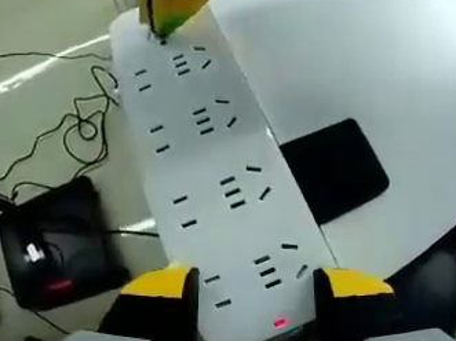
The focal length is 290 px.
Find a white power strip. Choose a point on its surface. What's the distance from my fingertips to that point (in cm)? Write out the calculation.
Where the fingertips would meet: at (244, 247), depth: about 12.4 cm
White power strip: at (233, 217), depth: about 13.4 cm
Ahead = object depth - fingertip depth = 13.4 - 12.4 = 1.0 cm
Right of the fingertips: about -0.6 cm
Down from the fingertips: about -1.1 cm
Total distance = sqrt(ahead^2 + right^2 + down^2) = sqrt(1.0^2 + (-0.6)^2 + (-1.1)^2) = 1.6 cm
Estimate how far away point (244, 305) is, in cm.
11.7
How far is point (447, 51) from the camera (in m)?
0.22
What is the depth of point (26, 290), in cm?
64.0
